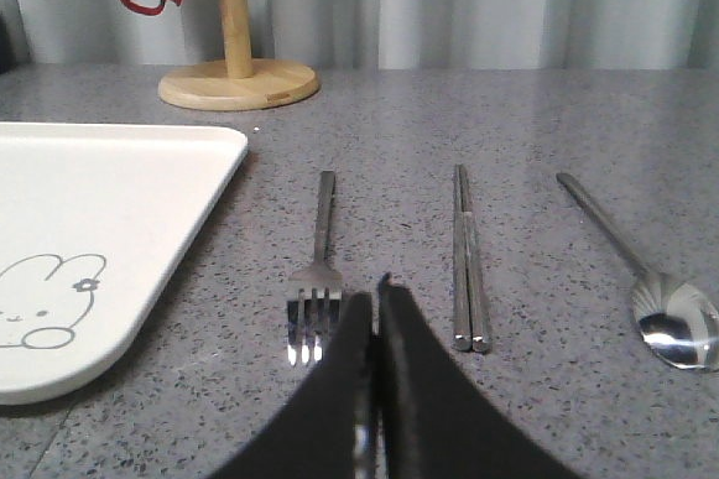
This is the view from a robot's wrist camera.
Input: How far is it from the fingertips to the fork at 317,271? [cm] A rough figure will do. Spell it out.
Output: seventeen centimetres
Input: How far forward must the end effector still travel before its fingertips draw level with the spoon at 652,281? [cm] A rough figure will do. Spell it out.
Output: fifteen centimetres
